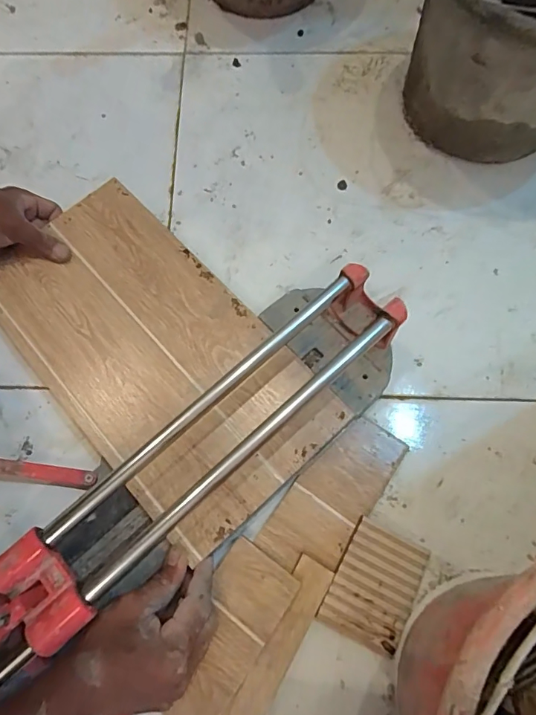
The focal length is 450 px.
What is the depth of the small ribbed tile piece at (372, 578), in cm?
41.7
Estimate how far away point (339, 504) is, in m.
0.435
